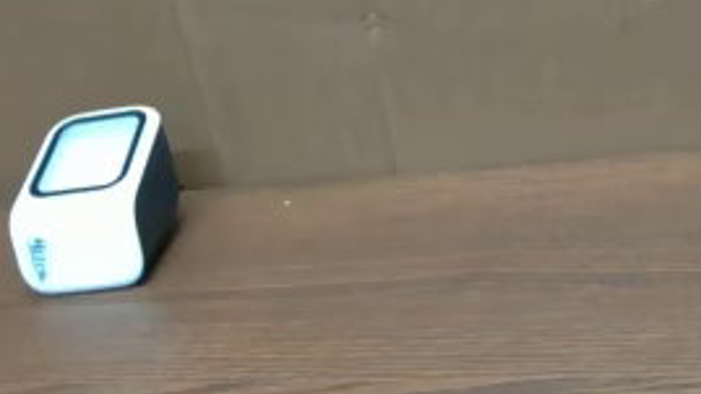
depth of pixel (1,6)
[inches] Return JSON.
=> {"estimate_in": 27.3}
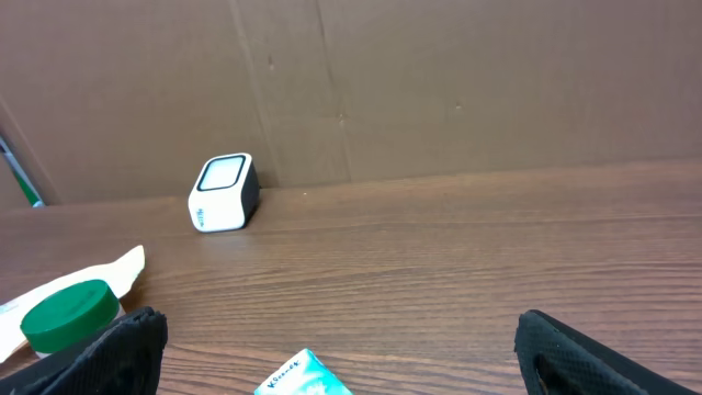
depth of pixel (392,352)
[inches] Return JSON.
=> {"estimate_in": 12.1}
